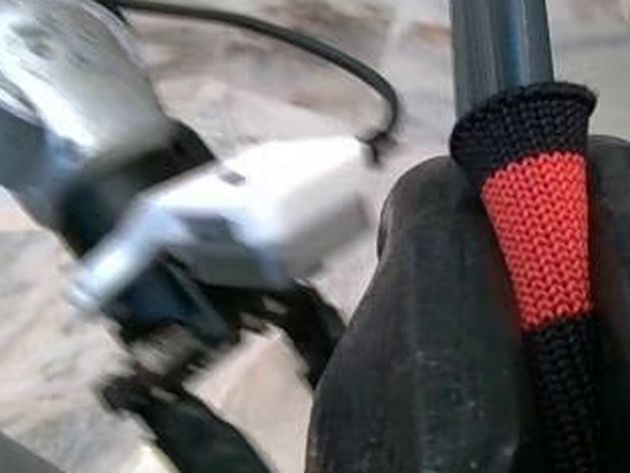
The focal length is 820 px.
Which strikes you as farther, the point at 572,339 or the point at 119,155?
the point at 119,155

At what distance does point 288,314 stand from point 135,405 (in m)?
0.051

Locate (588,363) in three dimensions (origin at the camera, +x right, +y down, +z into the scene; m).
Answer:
(0.022, 0.010, 0.063)

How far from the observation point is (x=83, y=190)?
0.261 m

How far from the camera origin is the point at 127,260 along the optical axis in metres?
0.234

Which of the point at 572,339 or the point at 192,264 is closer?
the point at 572,339

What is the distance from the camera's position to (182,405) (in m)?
0.243

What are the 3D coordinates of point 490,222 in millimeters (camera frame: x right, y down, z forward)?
(16, -1, 70)

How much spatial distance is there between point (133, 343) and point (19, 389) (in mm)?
846

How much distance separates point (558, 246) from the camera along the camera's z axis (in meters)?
0.067

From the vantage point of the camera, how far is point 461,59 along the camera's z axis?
8.9 centimetres

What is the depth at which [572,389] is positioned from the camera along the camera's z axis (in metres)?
0.063

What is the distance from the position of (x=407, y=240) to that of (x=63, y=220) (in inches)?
8.59

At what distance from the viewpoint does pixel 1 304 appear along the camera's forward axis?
3.589 ft

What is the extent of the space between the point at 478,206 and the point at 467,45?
25 millimetres

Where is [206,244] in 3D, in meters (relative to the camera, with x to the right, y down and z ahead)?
(-0.027, 0.002, 0.216)

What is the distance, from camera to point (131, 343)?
243 mm

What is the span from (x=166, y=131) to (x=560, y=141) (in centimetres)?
21.6

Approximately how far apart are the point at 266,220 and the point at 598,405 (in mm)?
139

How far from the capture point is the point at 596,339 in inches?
2.48
